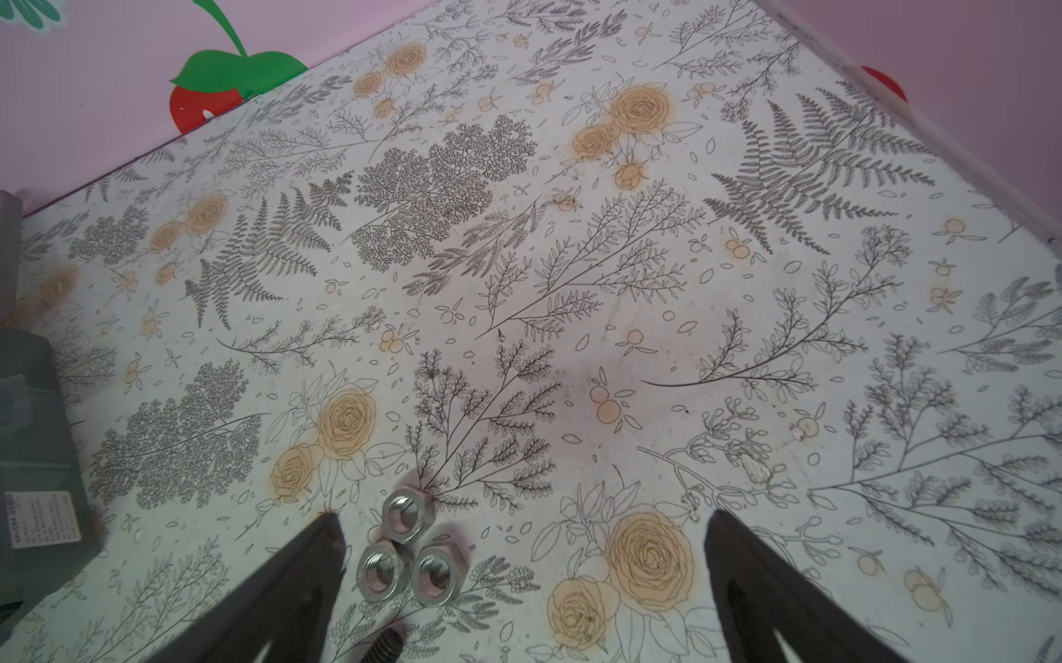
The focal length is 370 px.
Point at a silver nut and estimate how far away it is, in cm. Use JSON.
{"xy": [440, 567], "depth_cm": 19.0}
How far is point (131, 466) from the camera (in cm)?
25.0
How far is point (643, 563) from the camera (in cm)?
17.6
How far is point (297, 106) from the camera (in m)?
0.354
